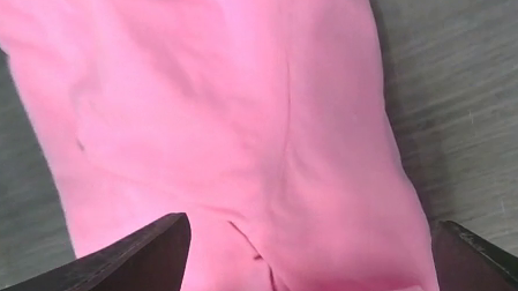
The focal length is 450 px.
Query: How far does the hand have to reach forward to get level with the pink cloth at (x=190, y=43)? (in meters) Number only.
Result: 0.106
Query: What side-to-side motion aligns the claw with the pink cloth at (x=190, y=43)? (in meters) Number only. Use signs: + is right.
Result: -0.058
